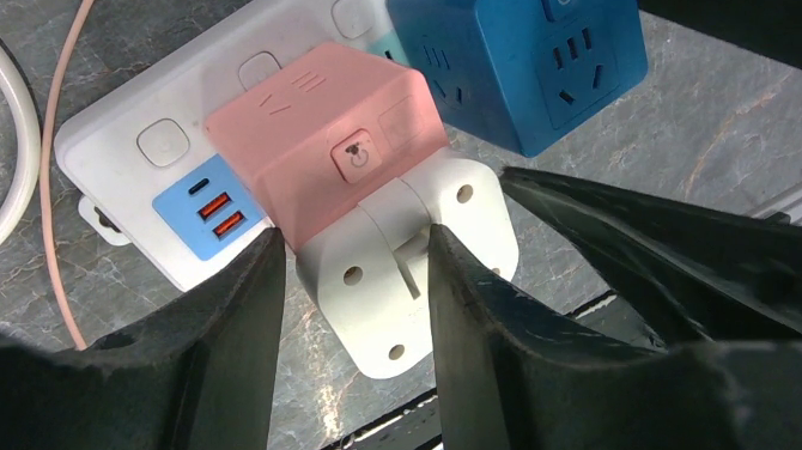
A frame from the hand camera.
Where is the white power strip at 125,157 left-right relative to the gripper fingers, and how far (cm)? left: 7.7 cm
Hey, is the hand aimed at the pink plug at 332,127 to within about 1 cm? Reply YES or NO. NO
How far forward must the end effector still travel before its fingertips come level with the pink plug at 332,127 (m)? approximately 0.018 m
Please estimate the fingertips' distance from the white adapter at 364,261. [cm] approximately 1.1 cm
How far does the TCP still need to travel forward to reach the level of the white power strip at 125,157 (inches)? approximately 1.3 in
